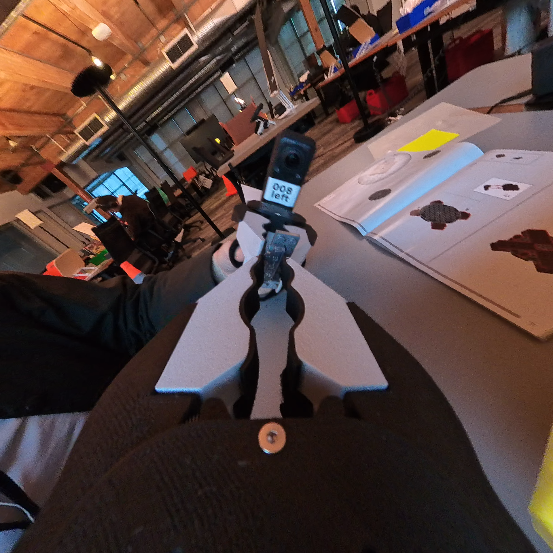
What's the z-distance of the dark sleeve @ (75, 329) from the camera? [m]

0.350m

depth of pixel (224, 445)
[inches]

1.9in

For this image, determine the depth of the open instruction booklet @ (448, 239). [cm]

22.5cm

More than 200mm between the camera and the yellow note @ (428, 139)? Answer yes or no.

yes

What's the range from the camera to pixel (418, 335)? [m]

0.179m

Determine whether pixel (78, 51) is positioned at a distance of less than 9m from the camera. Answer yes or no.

yes

